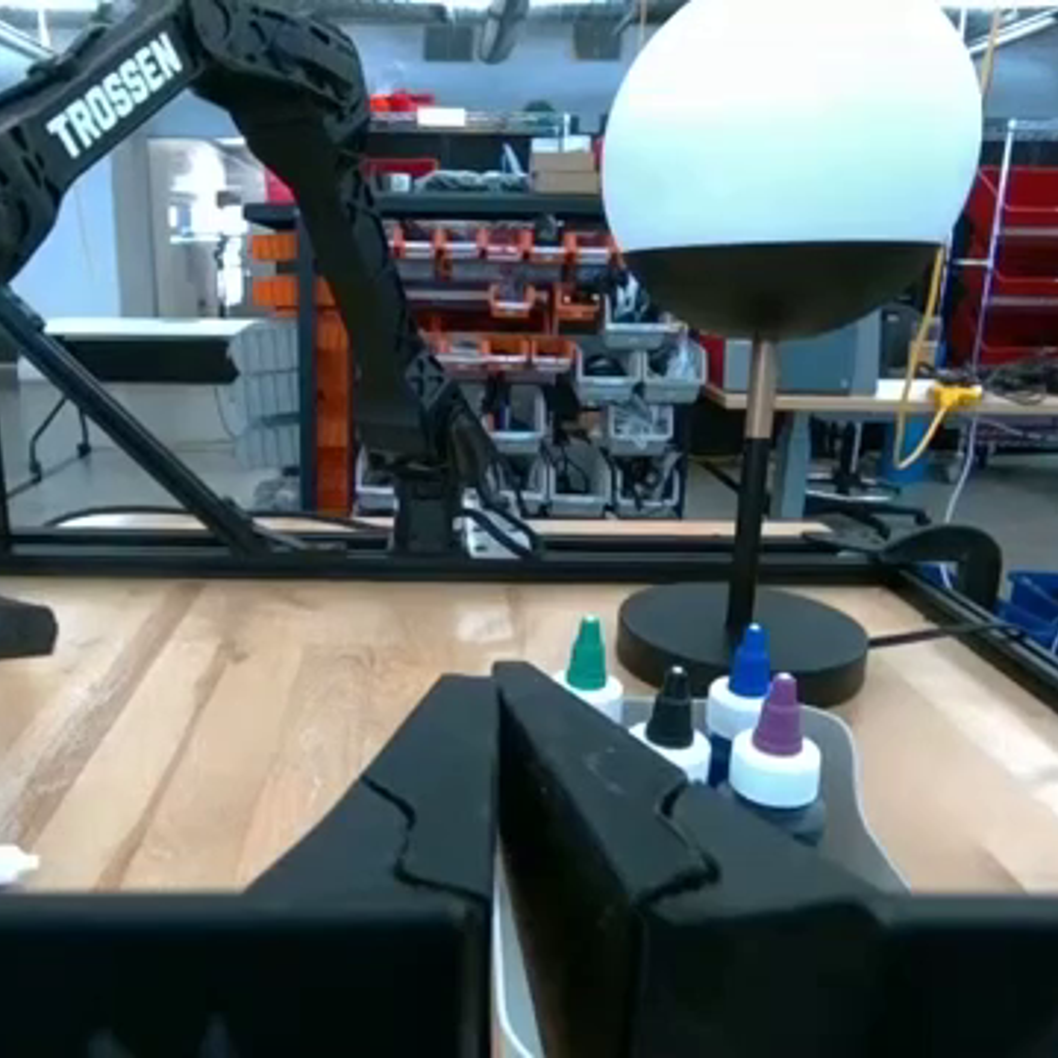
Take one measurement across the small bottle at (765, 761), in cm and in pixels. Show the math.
True span ≈ 2.8 cm
Edge pixels: (732, 763), (820, 758)
Span in pixels = √((820 - 732)² + (763 - 758)²) = 88 px
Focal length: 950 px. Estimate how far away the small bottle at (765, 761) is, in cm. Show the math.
Distance = focal length · true span / span in pixels = 950 · 2.8 / 88 = 30.2 cm
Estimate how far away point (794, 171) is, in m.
0.464
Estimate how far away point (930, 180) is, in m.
0.469
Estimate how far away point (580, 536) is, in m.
0.800
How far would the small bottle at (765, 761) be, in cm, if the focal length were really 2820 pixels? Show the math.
Distance = focal length · true span / span in pixels = 2820 · 2.8 / 88 = 89.7 cm
